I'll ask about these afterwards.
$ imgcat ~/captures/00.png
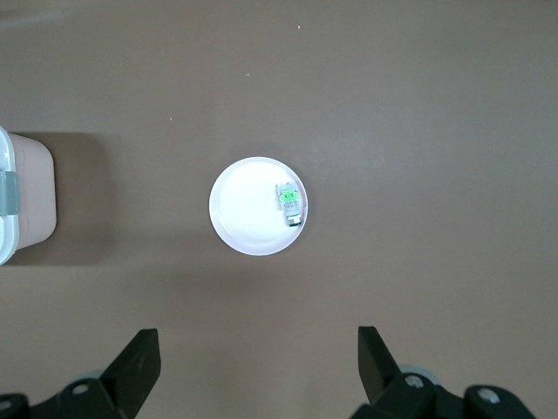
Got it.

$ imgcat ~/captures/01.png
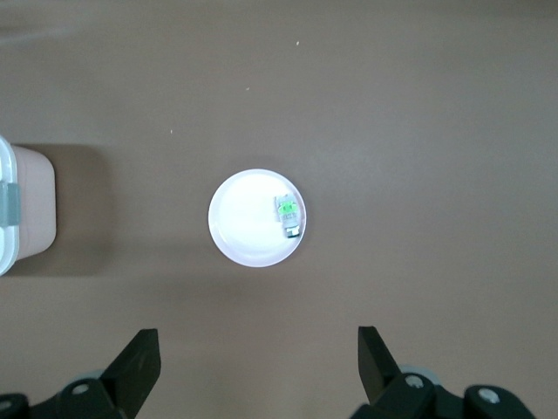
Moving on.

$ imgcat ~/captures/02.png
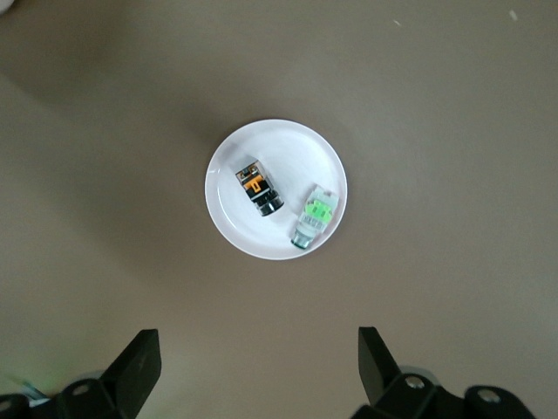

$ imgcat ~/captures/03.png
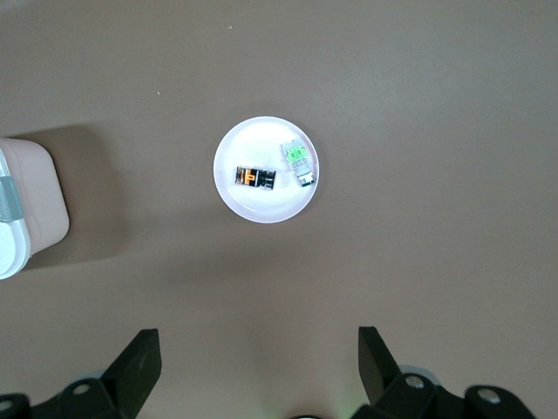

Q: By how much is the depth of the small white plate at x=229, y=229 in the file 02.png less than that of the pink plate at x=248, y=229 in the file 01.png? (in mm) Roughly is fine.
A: 188 millimetres
